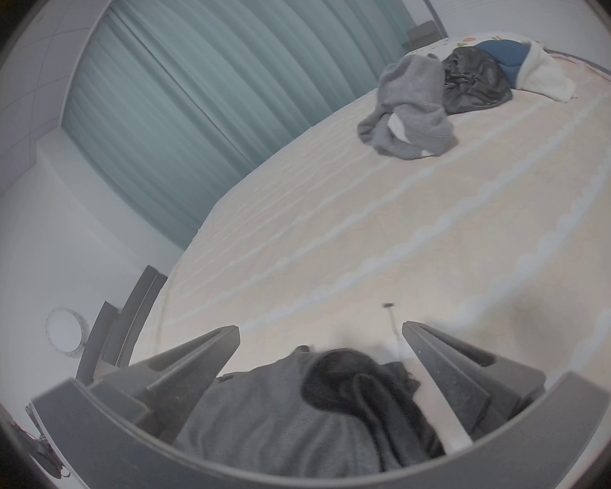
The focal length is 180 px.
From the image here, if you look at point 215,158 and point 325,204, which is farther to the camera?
point 215,158

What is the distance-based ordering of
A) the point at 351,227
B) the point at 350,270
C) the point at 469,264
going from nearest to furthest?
the point at 469,264
the point at 350,270
the point at 351,227

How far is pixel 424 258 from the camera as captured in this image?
5.18 inches

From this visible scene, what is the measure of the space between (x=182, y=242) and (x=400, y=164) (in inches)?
100.82

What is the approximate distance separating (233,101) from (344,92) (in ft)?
2.657

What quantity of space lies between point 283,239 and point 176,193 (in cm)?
191.8

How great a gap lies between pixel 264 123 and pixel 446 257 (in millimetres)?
1456

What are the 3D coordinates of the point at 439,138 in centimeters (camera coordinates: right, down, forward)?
(16.4, -13.1, 16.7)

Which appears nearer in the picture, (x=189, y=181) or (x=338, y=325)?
(x=338, y=325)

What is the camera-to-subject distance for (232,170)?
1435 millimetres

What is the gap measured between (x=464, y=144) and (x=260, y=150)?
1428mm

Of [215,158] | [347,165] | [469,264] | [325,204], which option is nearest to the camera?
[469,264]

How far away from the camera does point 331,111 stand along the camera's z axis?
110.3 centimetres

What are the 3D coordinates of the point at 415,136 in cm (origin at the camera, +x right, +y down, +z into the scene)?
(14.5, -14.3, 19.1)

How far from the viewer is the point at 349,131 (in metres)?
0.451

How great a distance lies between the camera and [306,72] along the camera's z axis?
917 millimetres

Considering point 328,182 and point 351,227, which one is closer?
point 351,227

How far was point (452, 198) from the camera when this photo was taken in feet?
0.463

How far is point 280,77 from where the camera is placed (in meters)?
0.944

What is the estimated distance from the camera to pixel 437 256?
124mm

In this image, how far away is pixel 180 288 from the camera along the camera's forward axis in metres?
0.530

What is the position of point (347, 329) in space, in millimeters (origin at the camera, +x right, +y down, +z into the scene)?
(34, 71, 139)

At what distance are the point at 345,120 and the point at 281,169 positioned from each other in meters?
0.313
